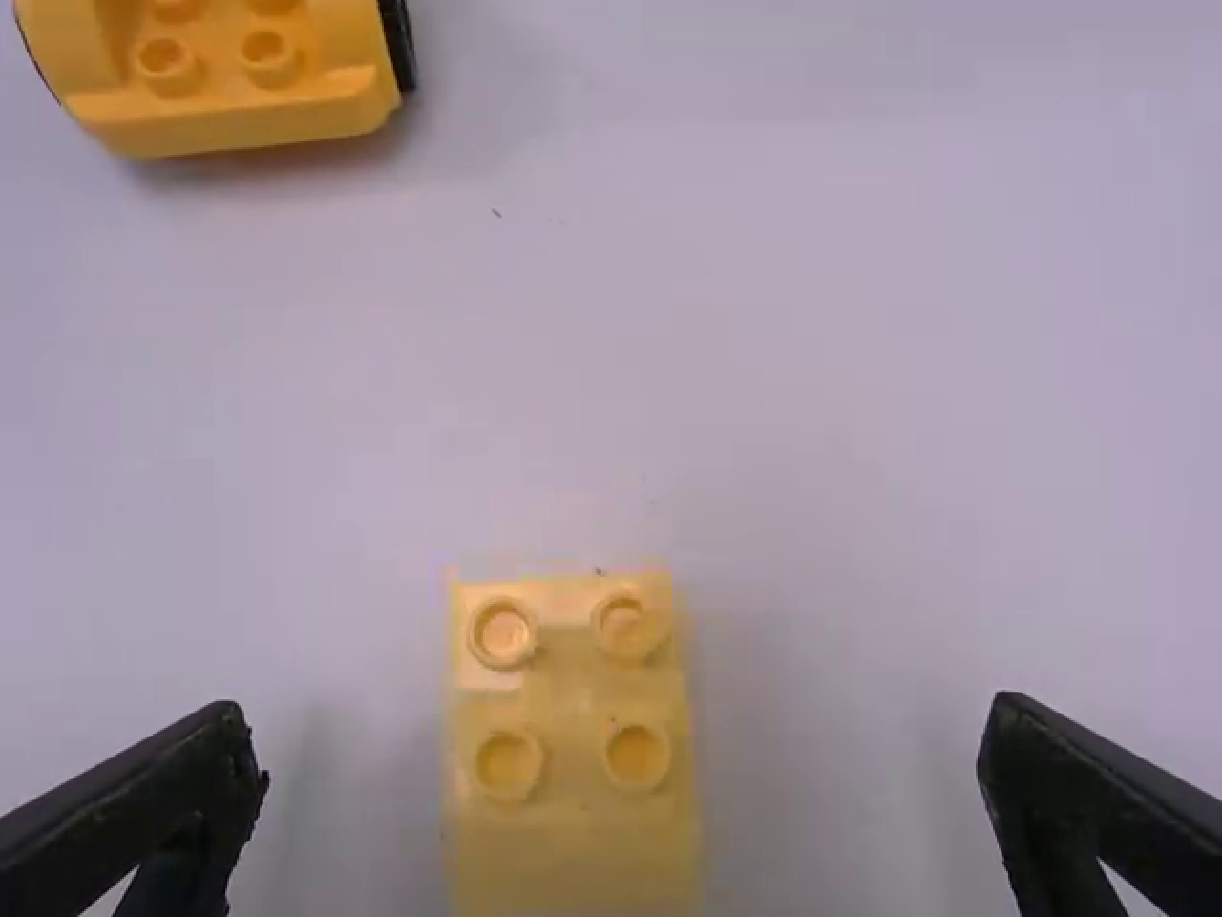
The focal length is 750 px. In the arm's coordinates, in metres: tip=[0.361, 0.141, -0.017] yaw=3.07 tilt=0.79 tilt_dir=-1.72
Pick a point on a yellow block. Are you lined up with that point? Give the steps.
Yellow block: pixel (163, 77)
Where the gripper would land if lowered vertically: (618, 741)
Gap right in the image ≈ -0.071 m
Gap up in the image ≈ 0.100 m
Image right, in the arm's axes = (cos(yaw), sin(yaw)) = (cos(3.07), sin(3.07)) = (-0.997, 0.072)
Image up, in the arm's axes = (-sin(yaw), cos(yaw)) = (-0.072, -0.997)
Move = gap right × image right + gap up × image up = -0.071 × (-0.997, 0.072) + 0.100 × (-0.072, -0.997) = (0.064, -0.105) m
Target = tip + move = (0.361, 0.141) + (0.064, -0.105) = (0.425, 0.036) m
Length of the move = √(0.064² + (-0.105)²) = 0.123 m
Lined up (within 0.02 m)? 0.123 ≥ 0.02, so no
